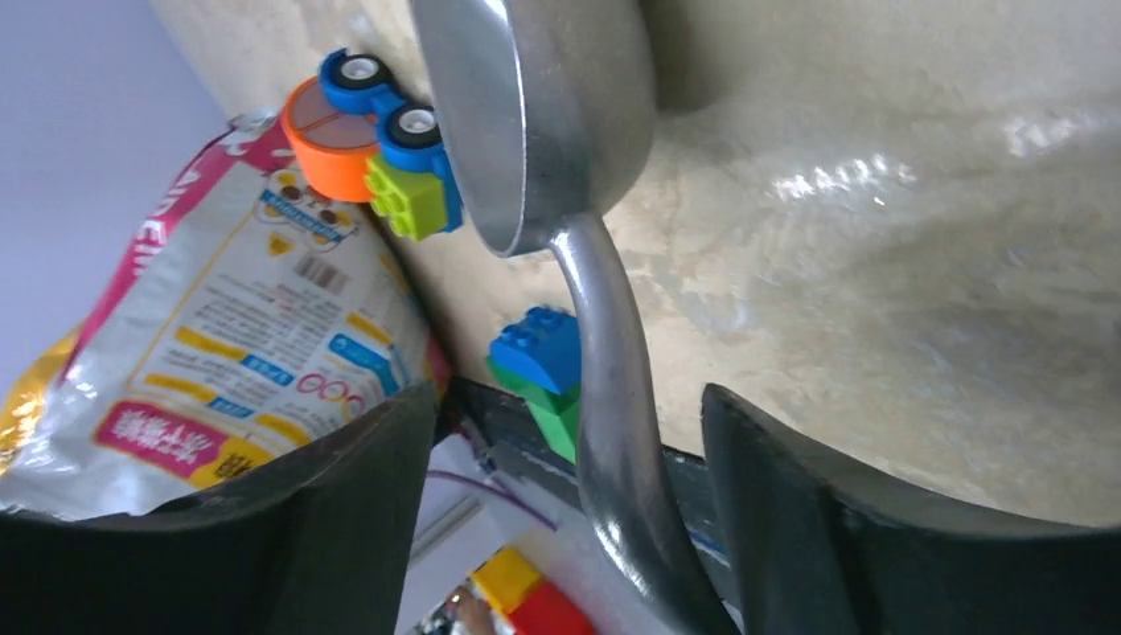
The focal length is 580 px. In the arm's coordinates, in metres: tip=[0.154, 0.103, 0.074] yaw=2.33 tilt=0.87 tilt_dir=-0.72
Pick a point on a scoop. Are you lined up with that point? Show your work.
Scoop: at (538, 62)
Spot straight below the gripper: (740, 294)
Offset right in the image ≈ -0.029 m
Offset up in the image ≈ 0.078 m
Image right, in the arm's axes = (cos(yaw), sin(yaw)) = (cos(2.33), sin(2.33)) = (-0.688, 0.725)
Image up, in the arm's axes = (-sin(yaw), cos(yaw)) = (-0.725, -0.688)
Move = offset right × image right + offset up × image up = -0.029 × (-0.688, 0.725) + 0.078 × (-0.725, -0.688) = (-0.037, -0.075) m
Goal = tip + move = (0.154, 0.103) + (-0.037, -0.075) = (0.117, 0.028) m
Distance to move = √((-0.037)² + (-0.075)²) = 0.084 m
Lined up (within 0.02 m)? 0.084 ≥ 0.02, so no
